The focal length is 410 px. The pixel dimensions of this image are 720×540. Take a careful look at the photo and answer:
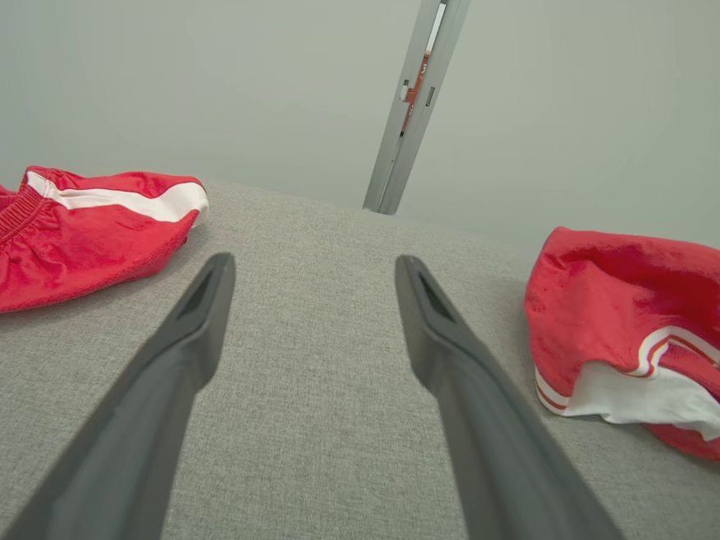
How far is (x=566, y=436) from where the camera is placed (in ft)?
0.89

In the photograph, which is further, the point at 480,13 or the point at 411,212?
the point at 411,212

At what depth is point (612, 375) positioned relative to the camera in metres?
0.28

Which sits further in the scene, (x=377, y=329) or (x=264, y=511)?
(x=377, y=329)

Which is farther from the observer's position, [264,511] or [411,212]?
[411,212]

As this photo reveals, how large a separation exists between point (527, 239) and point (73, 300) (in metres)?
0.88

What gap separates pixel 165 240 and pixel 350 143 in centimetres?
55.4

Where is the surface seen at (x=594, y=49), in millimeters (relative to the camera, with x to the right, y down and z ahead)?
(408, -386, 733)

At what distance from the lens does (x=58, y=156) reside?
0.71 meters

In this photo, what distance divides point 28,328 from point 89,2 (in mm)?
663

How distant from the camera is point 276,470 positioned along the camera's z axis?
20.2 centimetres

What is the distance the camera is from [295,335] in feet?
0.90

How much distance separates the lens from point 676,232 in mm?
947

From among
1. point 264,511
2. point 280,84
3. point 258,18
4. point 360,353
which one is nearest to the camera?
point 264,511

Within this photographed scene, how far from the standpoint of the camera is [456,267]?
41.8cm

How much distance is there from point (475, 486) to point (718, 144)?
3.563ft

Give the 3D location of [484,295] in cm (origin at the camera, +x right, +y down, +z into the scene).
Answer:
(11.0, 2.2, 38.4)

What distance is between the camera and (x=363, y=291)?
337mm

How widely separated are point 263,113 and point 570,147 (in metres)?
0.59

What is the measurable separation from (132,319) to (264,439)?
0.12 metres

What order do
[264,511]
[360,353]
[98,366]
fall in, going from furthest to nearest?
1. [360,353]
2. [98,366]
3. [264,511]

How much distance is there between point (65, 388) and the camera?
19.8 cm

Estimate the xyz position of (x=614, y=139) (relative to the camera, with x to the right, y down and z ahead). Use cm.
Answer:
(48.6, -25.1, 82.7)
